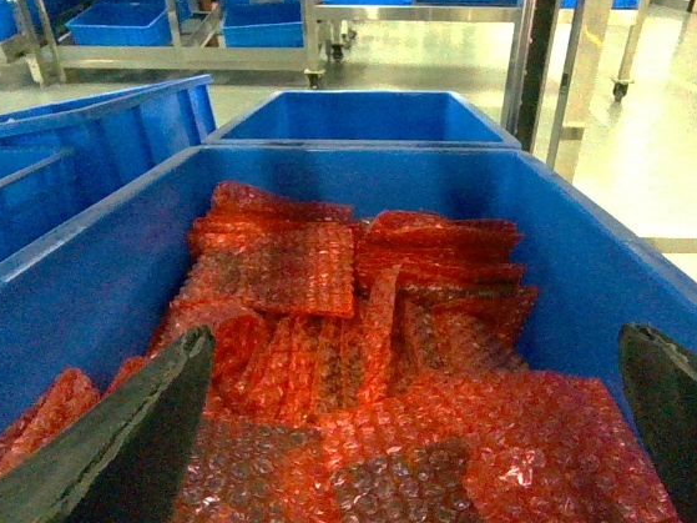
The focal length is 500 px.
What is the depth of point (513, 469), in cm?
21.9
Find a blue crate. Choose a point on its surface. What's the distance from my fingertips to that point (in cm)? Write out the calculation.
Where the fingertips would meet: pixel (411, 345), depth ≈ 10.1 cm
Blue crate: pixel (329, 117), depth ≈ 98.5 cm
Forward = object depth - fingertip depth = 98.5 - 10.1 = 88.4 cm
Right of the fingertips ≈ -8.2 cm
Down from the fingertips ≈ -24.9 cm
Straight-line distance = √(forward² + right² + down²) = √(88.4² + (-8.2)² + (-24.9)²) = 92.2 cm
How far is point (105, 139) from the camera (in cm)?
60.2
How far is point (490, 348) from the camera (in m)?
0.384
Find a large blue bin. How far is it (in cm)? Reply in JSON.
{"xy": [80, 298], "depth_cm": 29.9}
